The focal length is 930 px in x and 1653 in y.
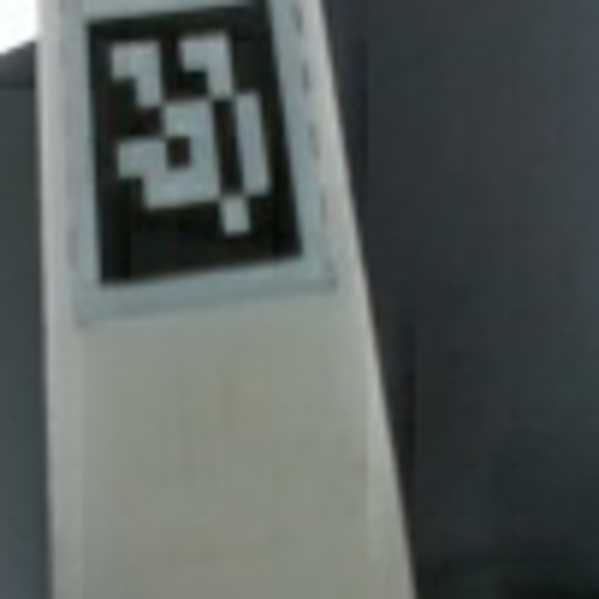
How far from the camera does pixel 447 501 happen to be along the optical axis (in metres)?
0.460

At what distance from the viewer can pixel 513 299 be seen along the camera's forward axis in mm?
399

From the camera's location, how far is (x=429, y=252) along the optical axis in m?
0.378

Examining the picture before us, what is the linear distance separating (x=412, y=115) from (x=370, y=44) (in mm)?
26

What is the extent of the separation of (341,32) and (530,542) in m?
0.228

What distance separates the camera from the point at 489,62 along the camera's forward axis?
338 mm

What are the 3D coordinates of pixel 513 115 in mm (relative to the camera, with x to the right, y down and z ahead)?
(76, -37, 350)

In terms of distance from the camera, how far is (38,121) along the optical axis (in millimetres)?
319

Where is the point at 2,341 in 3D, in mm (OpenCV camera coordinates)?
(-119, 9, 366)

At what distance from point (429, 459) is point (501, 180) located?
0.103 meters

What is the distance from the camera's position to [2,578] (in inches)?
17.46

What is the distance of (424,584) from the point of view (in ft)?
1.613

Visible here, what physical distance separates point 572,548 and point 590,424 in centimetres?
6.2

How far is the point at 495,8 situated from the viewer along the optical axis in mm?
327

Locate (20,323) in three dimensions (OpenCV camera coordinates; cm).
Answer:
(-11.1, 0.5, 36.3)

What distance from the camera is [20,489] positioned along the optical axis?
41.3cm
